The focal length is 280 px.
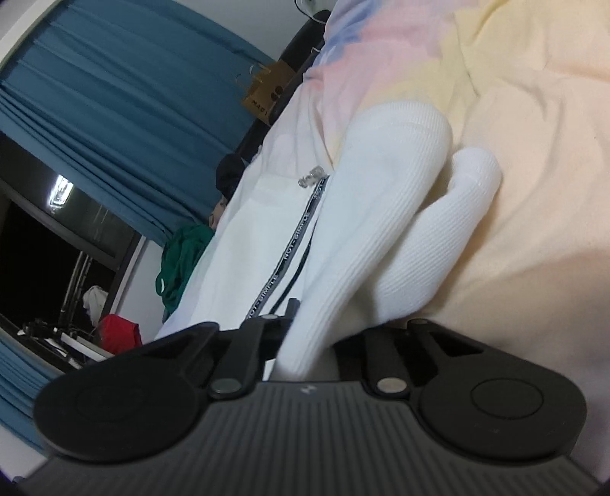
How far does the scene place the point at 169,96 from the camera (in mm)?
1367

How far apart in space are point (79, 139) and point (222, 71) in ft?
3.175

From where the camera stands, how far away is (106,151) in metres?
1.204

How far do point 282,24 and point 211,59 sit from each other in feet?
1.658

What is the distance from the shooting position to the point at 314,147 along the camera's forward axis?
0.314m

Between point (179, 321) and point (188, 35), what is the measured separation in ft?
6.084

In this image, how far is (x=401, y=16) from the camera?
12.26 inches

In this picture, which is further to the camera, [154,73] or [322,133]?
[154,73]

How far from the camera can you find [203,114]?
4.826 ft

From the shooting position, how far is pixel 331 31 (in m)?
0.629

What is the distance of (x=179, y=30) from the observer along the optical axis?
133.3cm

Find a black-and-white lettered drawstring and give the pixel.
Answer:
(289,260)

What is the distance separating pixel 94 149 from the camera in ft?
3.878

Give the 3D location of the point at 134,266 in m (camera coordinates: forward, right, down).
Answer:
(1.388, -1.003, 0.151)

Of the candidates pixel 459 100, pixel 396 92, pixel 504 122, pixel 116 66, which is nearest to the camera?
pixel 504 122

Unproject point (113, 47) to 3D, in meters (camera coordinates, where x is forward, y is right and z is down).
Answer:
(1.136, -1.243, -1.211)

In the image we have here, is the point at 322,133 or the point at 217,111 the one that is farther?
the point at 217,111

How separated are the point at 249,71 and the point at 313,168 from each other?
5.556 feet
